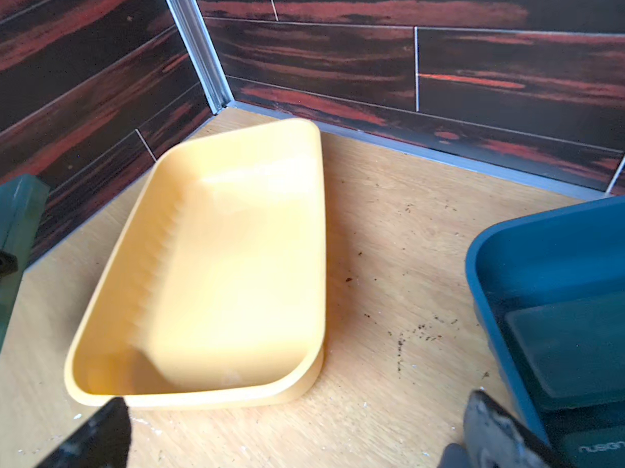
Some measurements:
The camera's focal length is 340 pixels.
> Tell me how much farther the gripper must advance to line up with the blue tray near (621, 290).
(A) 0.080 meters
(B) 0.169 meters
B
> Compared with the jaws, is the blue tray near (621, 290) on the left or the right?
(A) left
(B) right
B
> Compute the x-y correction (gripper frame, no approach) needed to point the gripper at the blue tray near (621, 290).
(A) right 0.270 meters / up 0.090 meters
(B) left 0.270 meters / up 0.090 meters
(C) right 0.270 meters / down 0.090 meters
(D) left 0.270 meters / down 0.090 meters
C
